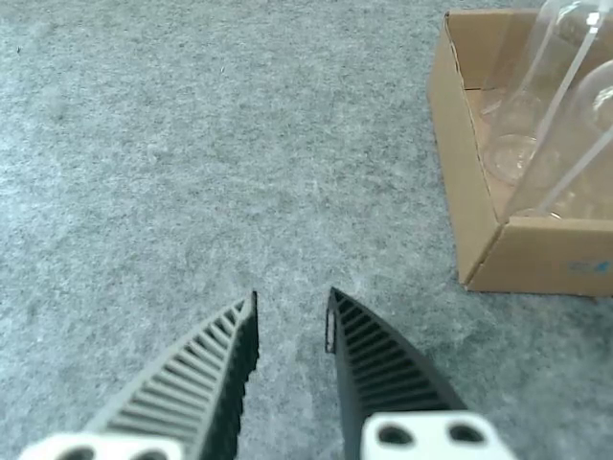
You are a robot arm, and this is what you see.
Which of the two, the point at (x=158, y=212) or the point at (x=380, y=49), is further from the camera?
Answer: the point at (x=380, y=49)
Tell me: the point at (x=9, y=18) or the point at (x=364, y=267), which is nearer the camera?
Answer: the point at (x=364, y=267)
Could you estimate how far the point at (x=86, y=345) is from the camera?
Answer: 18.8 cm
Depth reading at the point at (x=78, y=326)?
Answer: 19.3 cm
